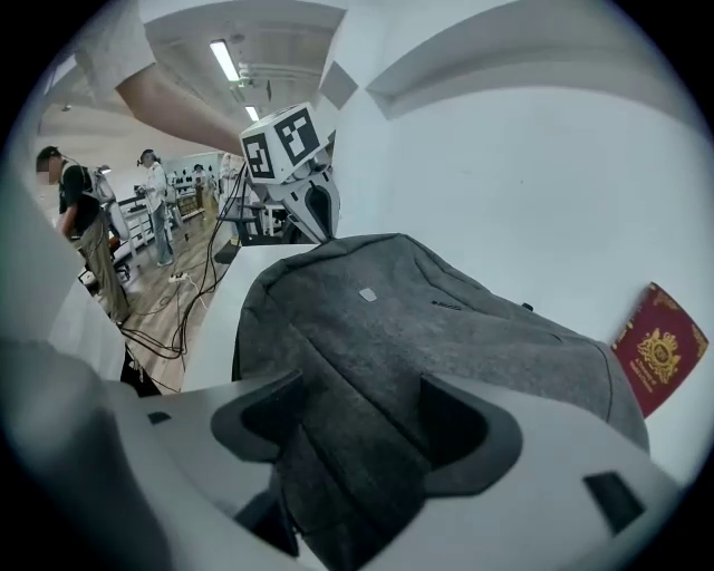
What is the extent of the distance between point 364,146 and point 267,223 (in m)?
2.28

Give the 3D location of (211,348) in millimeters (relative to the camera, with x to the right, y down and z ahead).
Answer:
(-160, 66, 144)

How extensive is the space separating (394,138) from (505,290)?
0.86 m

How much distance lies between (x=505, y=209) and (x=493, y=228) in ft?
0.20

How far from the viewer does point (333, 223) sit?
261 millimetres

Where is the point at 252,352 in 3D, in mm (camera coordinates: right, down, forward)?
(-81, 49, 112)

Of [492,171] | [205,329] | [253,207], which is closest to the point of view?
[205,329]

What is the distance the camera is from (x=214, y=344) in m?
0.15

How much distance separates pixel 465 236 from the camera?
44.9 centimetres

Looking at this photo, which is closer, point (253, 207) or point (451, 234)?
point (451, 234)

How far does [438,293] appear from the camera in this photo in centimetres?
18.0

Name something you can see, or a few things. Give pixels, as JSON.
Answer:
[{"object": "plain white wall", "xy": [536, 202]}]

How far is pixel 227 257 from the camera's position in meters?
0.96

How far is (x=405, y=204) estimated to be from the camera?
2.260 ft

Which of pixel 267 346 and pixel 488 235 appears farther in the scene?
pixel 488 235

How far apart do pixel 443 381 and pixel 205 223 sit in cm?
418.0

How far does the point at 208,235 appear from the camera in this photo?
8.109 feet

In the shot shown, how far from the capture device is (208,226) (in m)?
2.57
